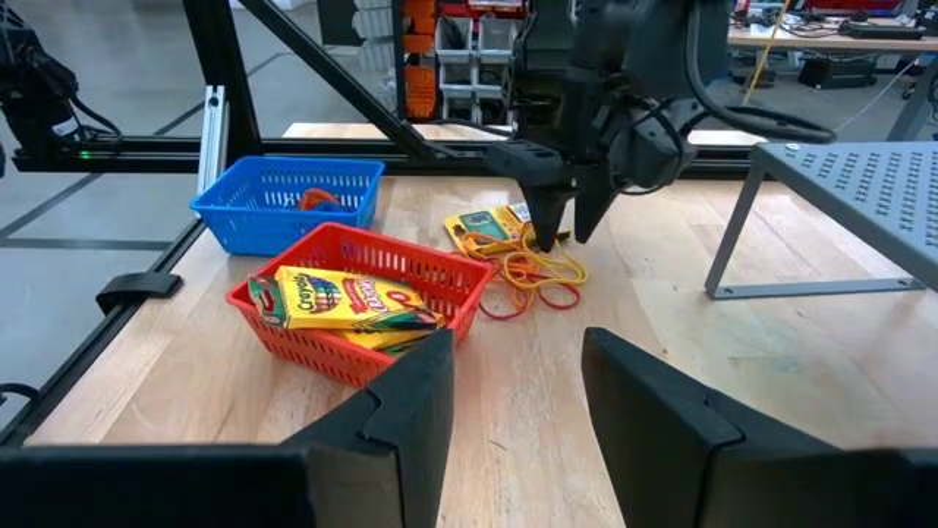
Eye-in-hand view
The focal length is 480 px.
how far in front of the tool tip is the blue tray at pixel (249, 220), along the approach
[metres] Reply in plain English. The remaining forward travel before the fingers are even with the blue tray at pixel (249, 220) is 0.310 m.
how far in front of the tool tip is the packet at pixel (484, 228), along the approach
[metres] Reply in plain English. The remaining forward travel before the fingers are even with the packet at pixel (484, 228) is 0.372 m.
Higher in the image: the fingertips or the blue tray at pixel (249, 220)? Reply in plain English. The blue tray at pixel (249, 220) is higher in the image.
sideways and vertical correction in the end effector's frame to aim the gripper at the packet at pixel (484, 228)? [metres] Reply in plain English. The sideways and vertical offset from the gripper's axis to the packet at pixel (484, 228) is 0.002 m right and 0.078 m down.
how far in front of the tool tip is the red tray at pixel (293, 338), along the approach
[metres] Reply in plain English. The remaining forward travel before the fingers are even with the red tray at pixel (293, 338) is 0.179 m.
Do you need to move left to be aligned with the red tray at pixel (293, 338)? yes
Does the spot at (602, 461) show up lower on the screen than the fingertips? Yes.
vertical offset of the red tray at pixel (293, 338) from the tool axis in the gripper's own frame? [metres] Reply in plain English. The up/down offset of the red tray at pixel (293, 338) from the tool axis, in the gripper's frame, is 0.098 m down.
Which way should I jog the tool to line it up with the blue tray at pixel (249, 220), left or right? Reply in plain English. To line up with the blue tray at pixel (249, 220), the gripper must shift left.
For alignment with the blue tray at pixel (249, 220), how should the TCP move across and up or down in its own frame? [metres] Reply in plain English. The in-plane displacement from the gripper axis to the blue tray at pixel (249, 220) amounts to 0.207 m left and 0.054 m down.
